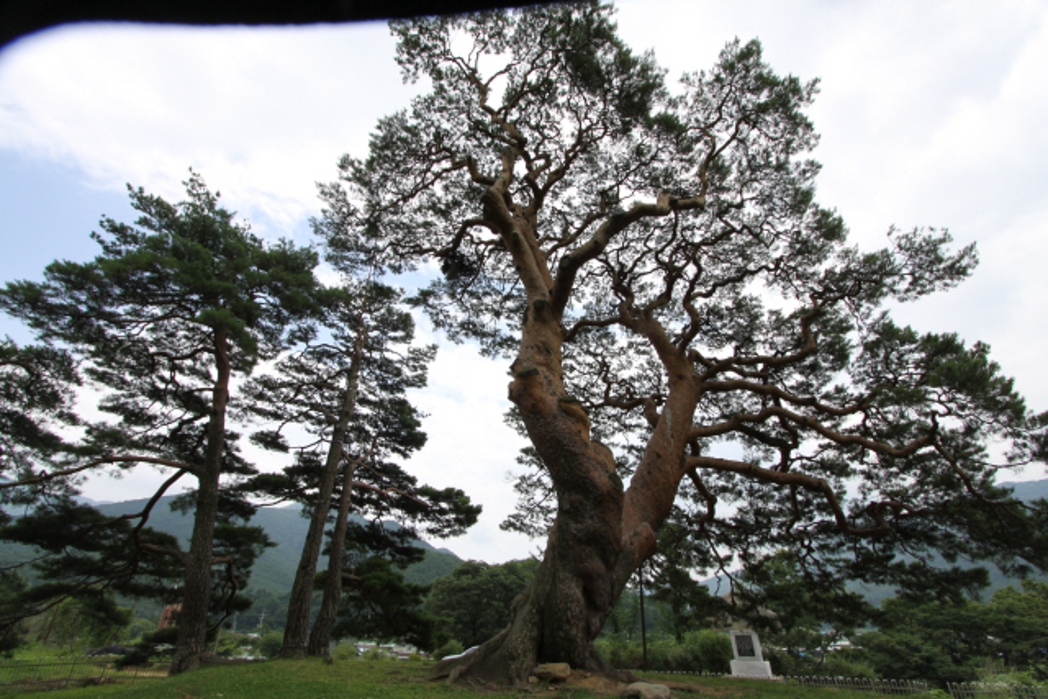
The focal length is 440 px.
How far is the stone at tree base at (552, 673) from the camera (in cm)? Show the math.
Edge pixels: (533, 673), (571, 671)
Real size ≈ 35.7 cm
Size in pixels = sqrt((571 - 533)^2 + (673 - 671)^2) = 38 px
Distance = focal length * real size / size in pixels = 440 * 35.7 / 38 = 413.4 cm
